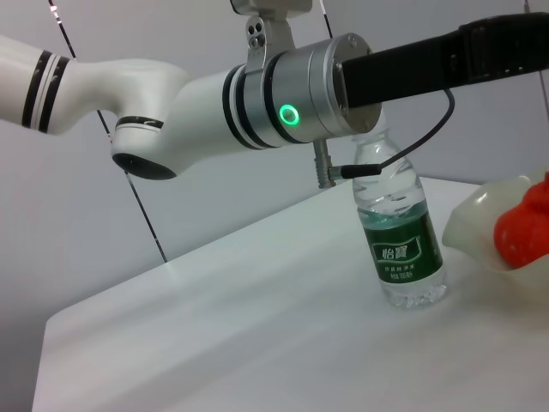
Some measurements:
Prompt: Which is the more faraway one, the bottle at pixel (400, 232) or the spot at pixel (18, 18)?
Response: the spot at pixel (18, 18)

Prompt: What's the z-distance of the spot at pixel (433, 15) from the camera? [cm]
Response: about 65.6 cm

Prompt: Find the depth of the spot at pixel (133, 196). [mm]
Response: about 830 mm

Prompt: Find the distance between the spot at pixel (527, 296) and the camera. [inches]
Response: about 16.8 in

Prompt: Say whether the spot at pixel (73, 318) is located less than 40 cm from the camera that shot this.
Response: no

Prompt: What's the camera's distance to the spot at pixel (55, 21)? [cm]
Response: about 74.9 cm

